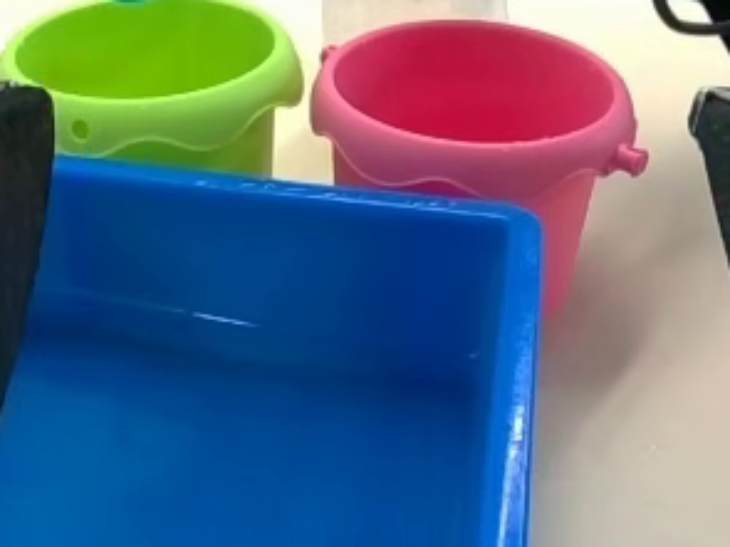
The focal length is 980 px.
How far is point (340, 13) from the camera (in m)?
0.466
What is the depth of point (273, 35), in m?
0.375
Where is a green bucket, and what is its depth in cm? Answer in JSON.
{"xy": [154, 70], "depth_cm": 42.3}
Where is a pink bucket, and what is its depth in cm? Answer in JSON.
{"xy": [451, 107], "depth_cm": 39.6}
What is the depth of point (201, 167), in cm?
34.6
